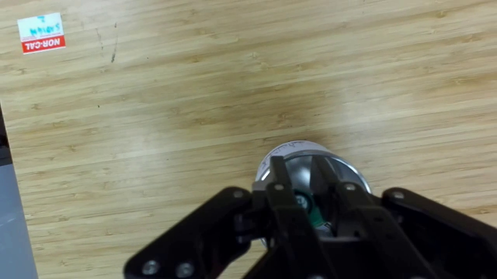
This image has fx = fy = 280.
<question>Any idea how wide the sticker is, in centimeters? Say it as you would aloud.</question>
<answer>Five centimetres.</answer>
<question>Give the depth of the sticker relative to the camera. Use centimeters. Say it as you would aloud.</question>
<answer>Thirty centimetres.</answer>
